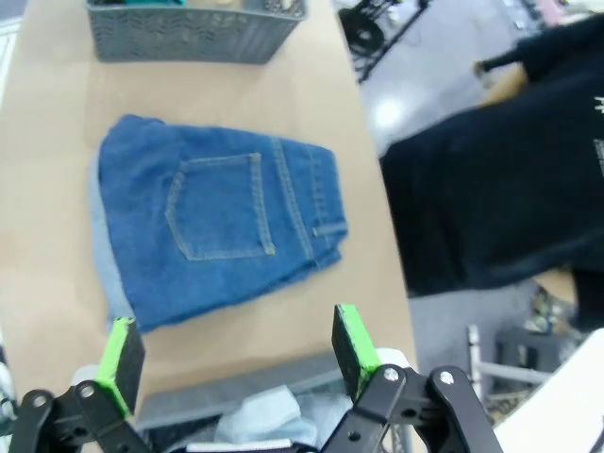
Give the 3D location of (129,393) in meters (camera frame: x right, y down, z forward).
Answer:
(-0.062, 0.057, 0.101)

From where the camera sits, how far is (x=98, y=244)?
32.5 cm

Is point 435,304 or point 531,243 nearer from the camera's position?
point 531,243

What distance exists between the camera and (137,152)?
1.142 ft

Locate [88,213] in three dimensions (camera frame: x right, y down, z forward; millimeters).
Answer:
(-272, -24, 372)

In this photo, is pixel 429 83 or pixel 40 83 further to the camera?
pixel 429 83

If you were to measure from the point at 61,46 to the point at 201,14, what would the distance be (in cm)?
25.4

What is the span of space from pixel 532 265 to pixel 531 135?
19.5 centimetres

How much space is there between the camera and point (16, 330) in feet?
1.014

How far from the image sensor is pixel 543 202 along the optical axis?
1.257 feet

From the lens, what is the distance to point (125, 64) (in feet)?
1.351

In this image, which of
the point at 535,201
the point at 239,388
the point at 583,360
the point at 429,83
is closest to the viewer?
the point at 239,388

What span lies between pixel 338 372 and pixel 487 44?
3033 mm

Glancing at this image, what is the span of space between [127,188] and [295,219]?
0.701ft

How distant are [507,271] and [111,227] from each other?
552mm

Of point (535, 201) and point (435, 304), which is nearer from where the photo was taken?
point (535, 201)

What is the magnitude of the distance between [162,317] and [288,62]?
43.2 cm

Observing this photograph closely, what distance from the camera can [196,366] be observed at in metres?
0.396

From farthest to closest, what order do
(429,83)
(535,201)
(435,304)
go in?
(429,83) > (435,304) > (535,201)

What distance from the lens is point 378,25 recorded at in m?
1.705

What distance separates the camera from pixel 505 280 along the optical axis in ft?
1.602

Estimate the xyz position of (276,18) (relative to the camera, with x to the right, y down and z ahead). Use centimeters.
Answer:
(-3.4, -27.2, 37.0)

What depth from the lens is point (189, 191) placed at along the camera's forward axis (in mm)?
390
